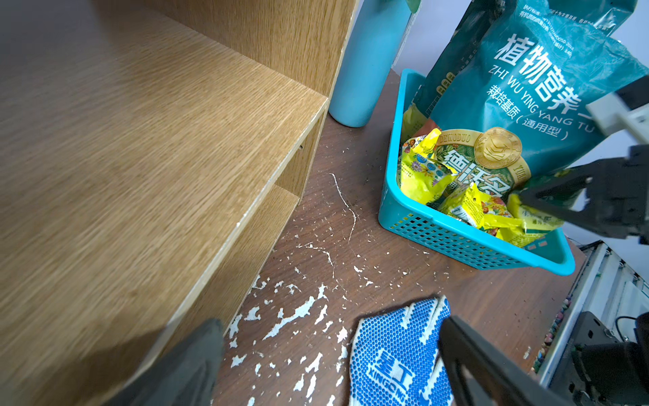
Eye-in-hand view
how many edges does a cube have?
12 edges

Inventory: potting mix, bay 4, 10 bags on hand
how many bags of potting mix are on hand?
10 bags

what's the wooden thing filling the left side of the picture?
a wooden shelf unit

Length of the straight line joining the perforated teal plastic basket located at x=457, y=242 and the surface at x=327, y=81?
26.3 cm or so.

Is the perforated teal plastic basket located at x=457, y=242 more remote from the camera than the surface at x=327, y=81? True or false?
True.

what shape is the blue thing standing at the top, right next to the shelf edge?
roughly a cylinder

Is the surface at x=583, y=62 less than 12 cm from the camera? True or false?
False.

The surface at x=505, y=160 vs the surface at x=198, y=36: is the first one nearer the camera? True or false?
False.

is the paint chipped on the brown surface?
Yes, there are pale chipped patches on it.

